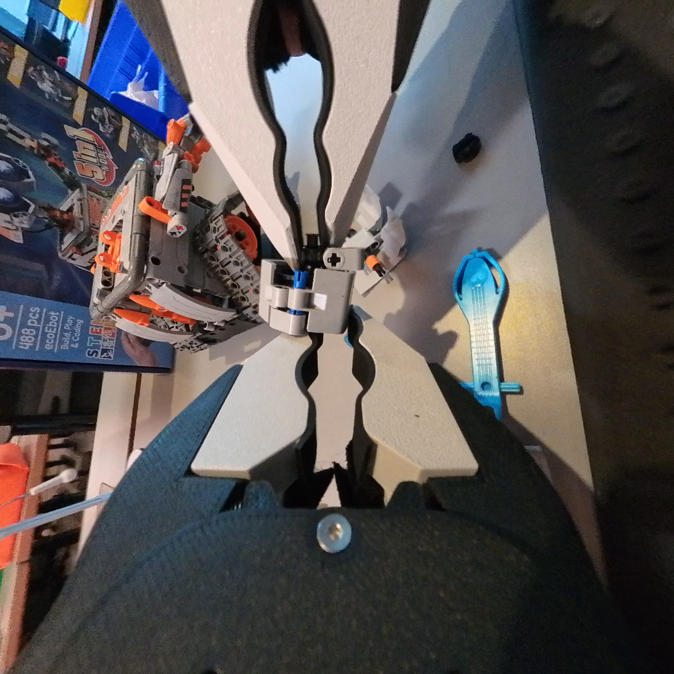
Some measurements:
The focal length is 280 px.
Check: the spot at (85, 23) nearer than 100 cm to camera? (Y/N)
N
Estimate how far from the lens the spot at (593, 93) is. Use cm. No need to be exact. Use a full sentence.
The range from the camera to the spot at (593, 93) is 13 cm.
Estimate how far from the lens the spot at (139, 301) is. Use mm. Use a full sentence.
In this image, the depth of the spot at (139, 301) is roughly 192 mm.
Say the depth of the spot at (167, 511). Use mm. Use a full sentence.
From where the picture was taken, the spot at (167, 511) is about 56 mm away.
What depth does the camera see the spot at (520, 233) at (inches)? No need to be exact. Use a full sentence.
The spot at (520, 233) appears at a camera distance of 6 in.
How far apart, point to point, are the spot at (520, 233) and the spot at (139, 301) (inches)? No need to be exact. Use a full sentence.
The spot at (139, 301) lies at a distance from the spot at (520, 233) of about 9 in.
